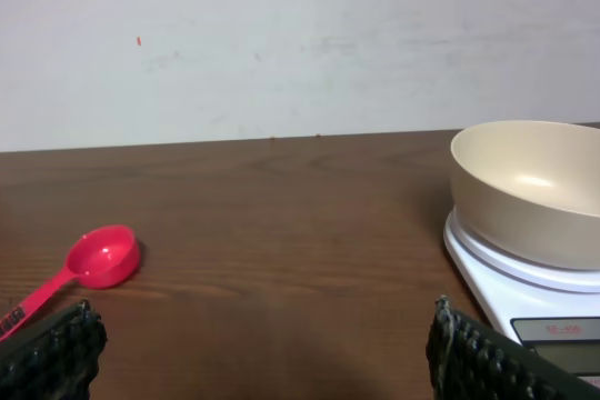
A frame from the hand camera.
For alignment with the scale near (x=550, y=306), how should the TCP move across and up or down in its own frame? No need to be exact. Shift 210 millimeters to the right and 114 millimeters down.
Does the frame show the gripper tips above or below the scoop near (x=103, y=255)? In the frame, the gripper tips are below the scoop near (x=103, y=255).
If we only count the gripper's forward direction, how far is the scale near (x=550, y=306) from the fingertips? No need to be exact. Estimated 133 millimeters.
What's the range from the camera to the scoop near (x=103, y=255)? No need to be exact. 357 millimeters from the camera.
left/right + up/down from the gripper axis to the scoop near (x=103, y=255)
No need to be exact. Aligning the claw with the scoop near (x=103, y=255) in the gripper's own frame takes 163 millimeters to the left and 133 millimeters down.
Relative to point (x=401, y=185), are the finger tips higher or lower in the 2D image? In the 2D image, the finger tips appear lower than point (x=401, y=185).
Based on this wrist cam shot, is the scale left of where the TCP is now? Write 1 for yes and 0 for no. 0
